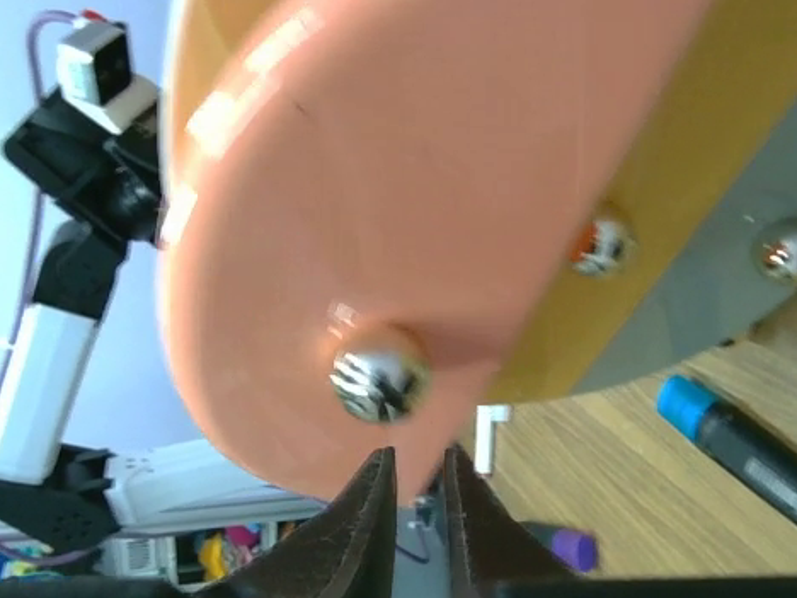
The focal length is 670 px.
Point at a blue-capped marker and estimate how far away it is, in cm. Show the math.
Position in the image: (743, 447)
Endpoints: (729, 473), (764, 428)
Size in pixels = √((764 − 729)² + (473 − 428)²) = 57 px
Physical size ≈ 2.6 cm
Depth = focal length × physical size / size in pixels = 670 × 2.6 / 57 = 30.6 cm
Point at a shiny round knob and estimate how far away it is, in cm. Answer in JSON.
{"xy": [380, 375], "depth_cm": 13.8}
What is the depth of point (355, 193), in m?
0.11
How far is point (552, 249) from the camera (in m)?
0.13
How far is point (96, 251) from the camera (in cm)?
54.1
